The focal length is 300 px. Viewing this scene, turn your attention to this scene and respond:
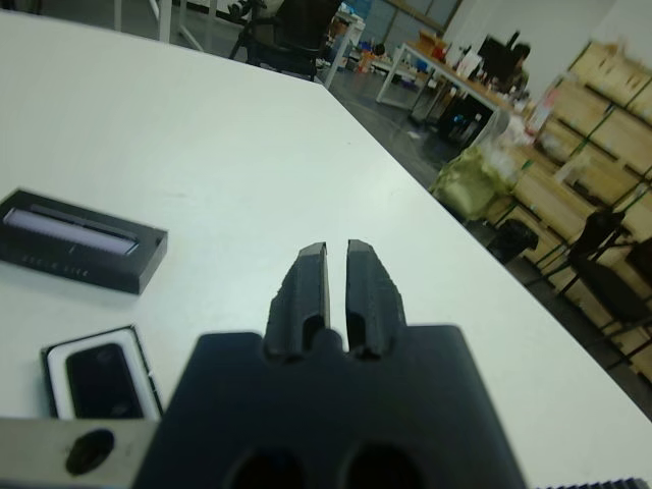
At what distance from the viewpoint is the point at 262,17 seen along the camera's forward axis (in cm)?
181.9

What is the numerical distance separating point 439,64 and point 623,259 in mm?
2545

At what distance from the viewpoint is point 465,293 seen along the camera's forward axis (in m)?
0.424

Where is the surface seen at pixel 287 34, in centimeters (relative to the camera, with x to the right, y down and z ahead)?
(-31.1, -145.1, 191.9)

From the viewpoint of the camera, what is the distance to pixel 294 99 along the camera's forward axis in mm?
665

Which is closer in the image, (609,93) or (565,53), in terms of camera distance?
(609,93)

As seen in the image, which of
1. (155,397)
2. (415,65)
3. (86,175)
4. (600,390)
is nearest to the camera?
(155,397)

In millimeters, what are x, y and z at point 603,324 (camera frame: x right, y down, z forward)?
(1847, 436, 2063)

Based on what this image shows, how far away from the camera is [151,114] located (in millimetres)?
409

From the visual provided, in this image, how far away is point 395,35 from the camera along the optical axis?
14.393 feet

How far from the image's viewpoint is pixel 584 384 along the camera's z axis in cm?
39.7

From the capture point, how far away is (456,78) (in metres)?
3.057

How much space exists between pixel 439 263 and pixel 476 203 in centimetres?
211.2

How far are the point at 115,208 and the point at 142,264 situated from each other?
9.8 cm

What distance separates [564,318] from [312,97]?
2.271 meters

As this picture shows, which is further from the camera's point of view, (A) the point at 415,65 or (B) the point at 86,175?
(A) the point at 415,65

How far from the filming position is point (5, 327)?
183mm

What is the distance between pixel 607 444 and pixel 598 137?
2.782m

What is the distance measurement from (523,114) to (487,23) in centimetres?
182.3

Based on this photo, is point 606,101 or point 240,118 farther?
point 606,101

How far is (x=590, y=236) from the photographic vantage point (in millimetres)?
1803

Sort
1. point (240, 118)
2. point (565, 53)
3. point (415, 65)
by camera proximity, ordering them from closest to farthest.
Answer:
point (240, 118) < point (565, 53) < point (415, 65)

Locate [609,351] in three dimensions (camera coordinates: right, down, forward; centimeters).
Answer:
(185.8, 61.6, 202.0)
